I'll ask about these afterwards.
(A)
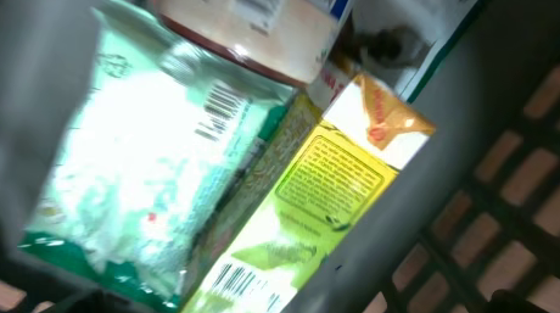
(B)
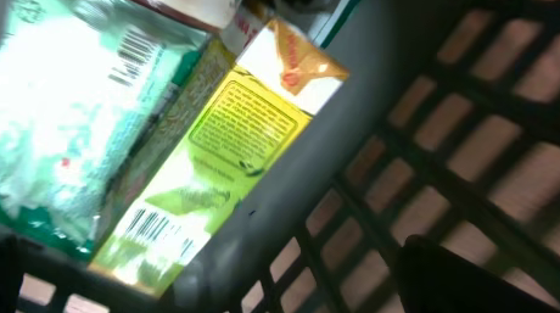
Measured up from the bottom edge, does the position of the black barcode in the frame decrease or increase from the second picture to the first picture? decrease
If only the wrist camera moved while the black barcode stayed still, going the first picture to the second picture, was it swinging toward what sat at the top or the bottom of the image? the bottom
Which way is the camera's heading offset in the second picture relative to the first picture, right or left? right
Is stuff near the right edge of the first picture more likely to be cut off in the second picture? no
